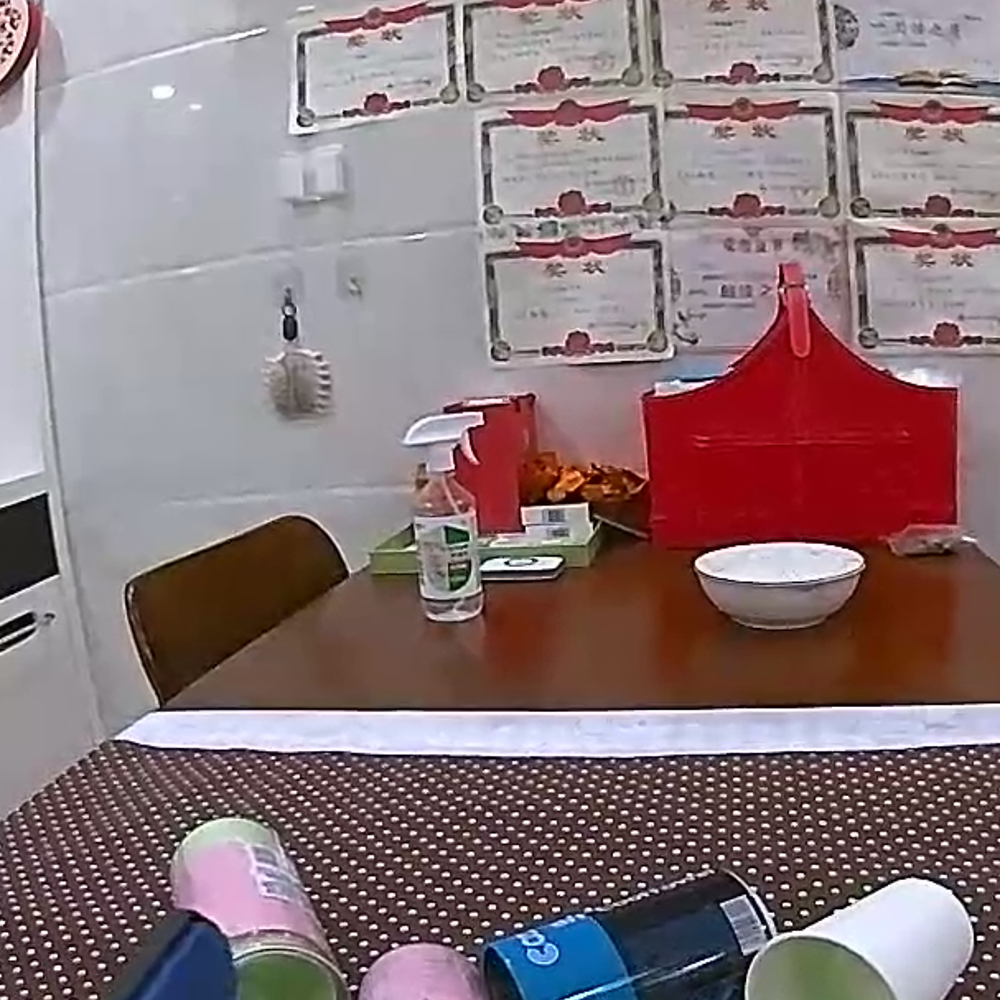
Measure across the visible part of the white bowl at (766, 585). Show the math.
Actual span ≈ 14.8 cm
Edge pixels: (702, 585), (855, 585)
Span in the image = 855 - 702 = 153 px
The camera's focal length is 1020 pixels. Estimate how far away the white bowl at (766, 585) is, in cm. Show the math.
Distance = focal length · actual span / span in the image = 1020 · 14.8 / 153 = 98.7 cm
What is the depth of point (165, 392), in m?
1.577
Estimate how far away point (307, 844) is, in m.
0.608
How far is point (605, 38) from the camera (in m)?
1.348
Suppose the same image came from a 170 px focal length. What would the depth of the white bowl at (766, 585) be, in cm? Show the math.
Distance = focal length · actual span / span in the image = 170 · 14.8 / 153 = 16.4 cm
